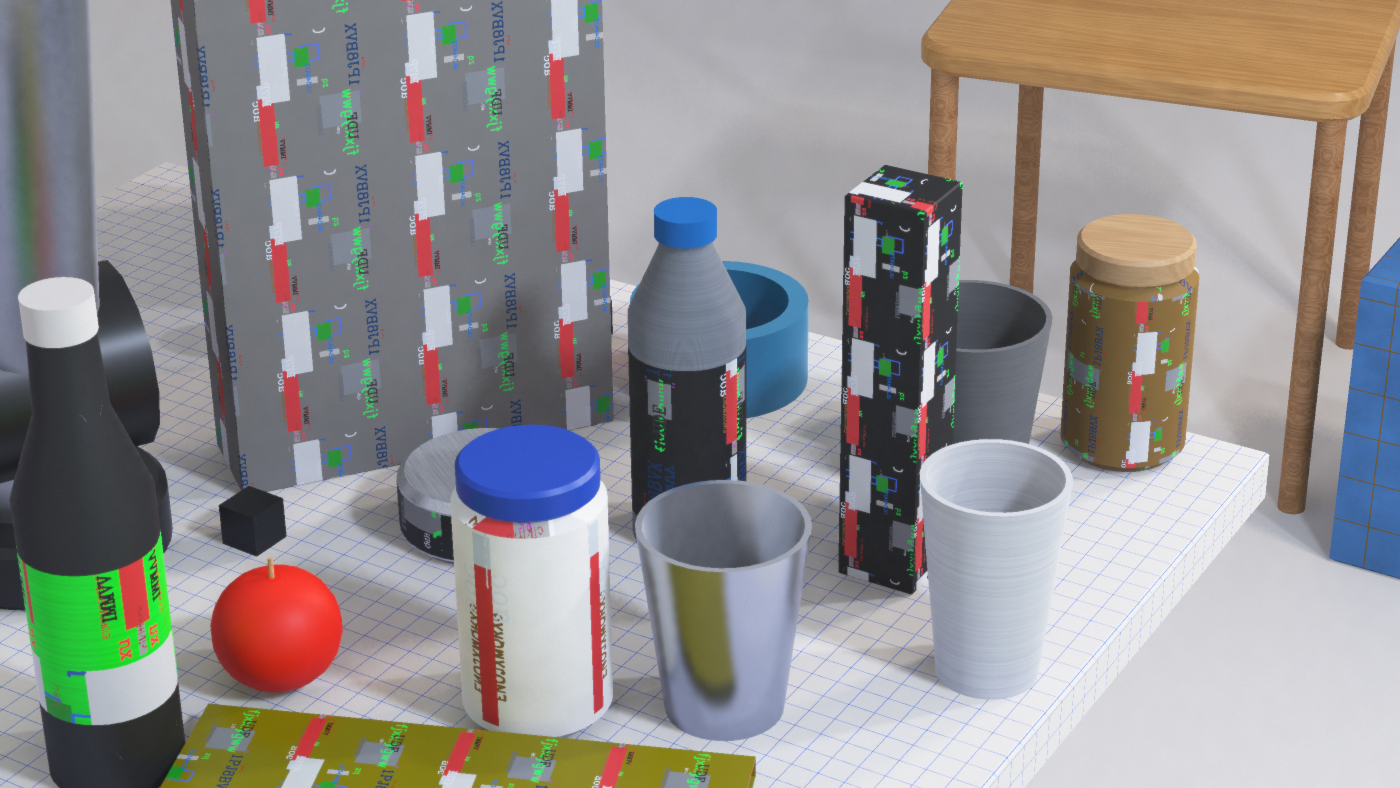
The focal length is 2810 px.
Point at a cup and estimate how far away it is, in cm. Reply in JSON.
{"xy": [723, 610], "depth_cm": 121.1}
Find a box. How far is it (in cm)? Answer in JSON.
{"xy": [895, 366], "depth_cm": 130.6}
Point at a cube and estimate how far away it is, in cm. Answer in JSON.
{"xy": [252, 521], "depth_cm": 138.6}
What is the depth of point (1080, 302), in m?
1.426
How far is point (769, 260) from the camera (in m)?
3.389
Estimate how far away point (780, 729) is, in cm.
126.3
